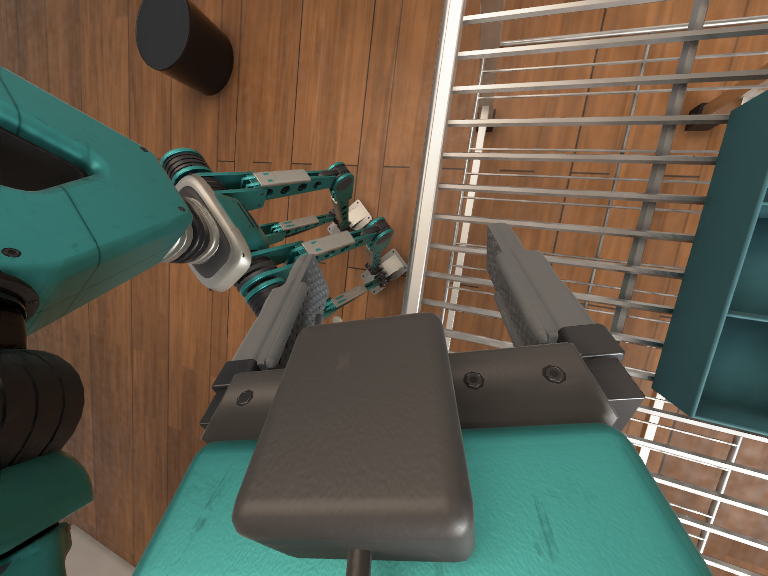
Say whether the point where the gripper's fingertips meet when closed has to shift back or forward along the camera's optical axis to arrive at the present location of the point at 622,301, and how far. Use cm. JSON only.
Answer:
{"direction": "forward", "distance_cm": 12.0}

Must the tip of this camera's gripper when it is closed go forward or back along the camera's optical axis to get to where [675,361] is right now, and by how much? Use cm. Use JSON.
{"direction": "forward", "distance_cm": 9.3}

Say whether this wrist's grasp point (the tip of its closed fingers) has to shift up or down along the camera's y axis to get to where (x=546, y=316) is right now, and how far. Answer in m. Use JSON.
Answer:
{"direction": "down", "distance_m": 0.025}

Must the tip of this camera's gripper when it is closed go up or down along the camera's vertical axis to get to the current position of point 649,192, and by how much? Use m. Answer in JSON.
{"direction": "up", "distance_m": 0.078}

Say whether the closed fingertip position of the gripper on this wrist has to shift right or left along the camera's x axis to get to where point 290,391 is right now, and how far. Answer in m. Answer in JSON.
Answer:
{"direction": "left", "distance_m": 0.026}

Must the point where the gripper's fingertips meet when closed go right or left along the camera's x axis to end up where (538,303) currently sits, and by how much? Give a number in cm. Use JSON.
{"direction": "right", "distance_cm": 4.3}

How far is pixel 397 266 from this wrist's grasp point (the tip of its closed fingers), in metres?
1.042

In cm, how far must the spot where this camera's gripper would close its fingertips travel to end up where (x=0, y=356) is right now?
26.4

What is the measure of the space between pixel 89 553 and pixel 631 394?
3.866 meters

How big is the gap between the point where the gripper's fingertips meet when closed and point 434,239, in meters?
1.045

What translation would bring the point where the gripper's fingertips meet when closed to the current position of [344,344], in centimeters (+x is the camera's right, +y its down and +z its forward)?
(-1.7, 2.7, -10.4)

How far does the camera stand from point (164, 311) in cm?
175.0

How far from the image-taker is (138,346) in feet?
6.132

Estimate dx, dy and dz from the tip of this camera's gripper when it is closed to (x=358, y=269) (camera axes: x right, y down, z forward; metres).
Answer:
(-0.129, -0.071, 1.133)

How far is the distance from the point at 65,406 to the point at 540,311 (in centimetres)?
30.8

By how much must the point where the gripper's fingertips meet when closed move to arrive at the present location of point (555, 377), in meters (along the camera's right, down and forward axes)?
(0.029, 0.036, -0.096)

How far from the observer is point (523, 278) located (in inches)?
4.10

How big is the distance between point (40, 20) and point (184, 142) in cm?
157.3

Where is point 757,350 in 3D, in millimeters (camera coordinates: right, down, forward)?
(334, 56, 245)

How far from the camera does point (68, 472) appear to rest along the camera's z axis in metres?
0.189
